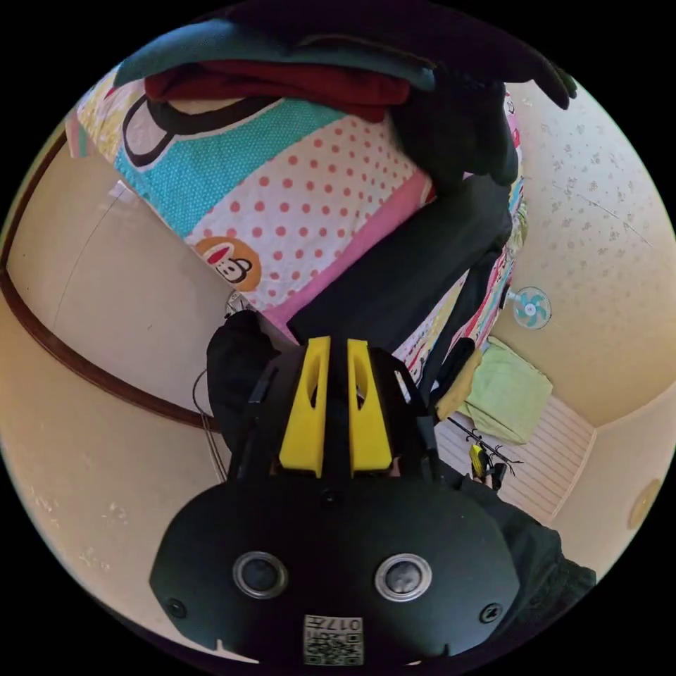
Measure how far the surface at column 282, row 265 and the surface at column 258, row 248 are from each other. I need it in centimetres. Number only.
2.7
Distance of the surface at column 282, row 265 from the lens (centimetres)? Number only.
16.7
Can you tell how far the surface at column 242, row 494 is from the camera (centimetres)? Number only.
4.5
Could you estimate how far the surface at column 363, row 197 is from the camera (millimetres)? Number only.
174
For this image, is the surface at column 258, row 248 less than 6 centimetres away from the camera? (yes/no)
No
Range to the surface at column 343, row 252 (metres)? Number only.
0.194
